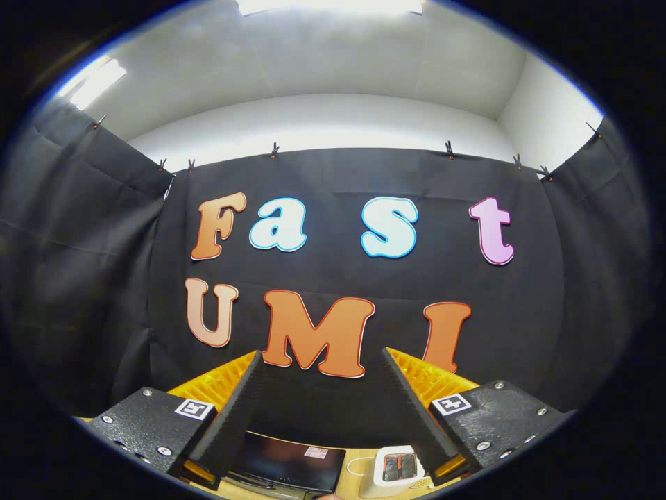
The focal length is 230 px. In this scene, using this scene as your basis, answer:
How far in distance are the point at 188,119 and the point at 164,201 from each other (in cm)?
201.0

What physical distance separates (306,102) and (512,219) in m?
2.126

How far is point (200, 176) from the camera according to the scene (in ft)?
3.107

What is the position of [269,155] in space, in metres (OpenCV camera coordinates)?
(-0.271, -0.477, 0.892)

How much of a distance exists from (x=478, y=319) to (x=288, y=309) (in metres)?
0.608

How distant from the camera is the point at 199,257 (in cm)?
80.9

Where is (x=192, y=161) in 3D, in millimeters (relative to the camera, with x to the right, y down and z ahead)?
(-787, -593, 1023)

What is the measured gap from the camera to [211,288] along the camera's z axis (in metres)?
0.763

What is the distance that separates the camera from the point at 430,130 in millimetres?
1588

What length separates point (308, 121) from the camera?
5.537 ft

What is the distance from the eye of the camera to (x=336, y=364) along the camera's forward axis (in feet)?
1.986

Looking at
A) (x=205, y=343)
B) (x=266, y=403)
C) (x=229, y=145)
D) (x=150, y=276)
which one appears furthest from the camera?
(x=229, y=145)

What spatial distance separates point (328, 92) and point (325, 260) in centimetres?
227.7

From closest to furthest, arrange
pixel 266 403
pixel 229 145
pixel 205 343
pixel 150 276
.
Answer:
pixel 266 403 → pixel 205 343 → pixel 150 276 → pixel 229 145

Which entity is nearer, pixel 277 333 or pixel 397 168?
pixel 277 333

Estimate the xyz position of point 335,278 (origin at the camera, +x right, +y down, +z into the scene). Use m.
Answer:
(0.008, 0.098, 0.686)

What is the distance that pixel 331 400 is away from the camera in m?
0.570

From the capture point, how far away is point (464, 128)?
1589 mm

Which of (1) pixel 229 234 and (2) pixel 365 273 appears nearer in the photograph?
(2) pixel 365 273

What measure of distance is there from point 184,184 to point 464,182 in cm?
128.8

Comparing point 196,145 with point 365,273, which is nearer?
point 365,273

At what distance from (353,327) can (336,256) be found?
0.830 ft

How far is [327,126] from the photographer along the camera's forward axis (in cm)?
165.5
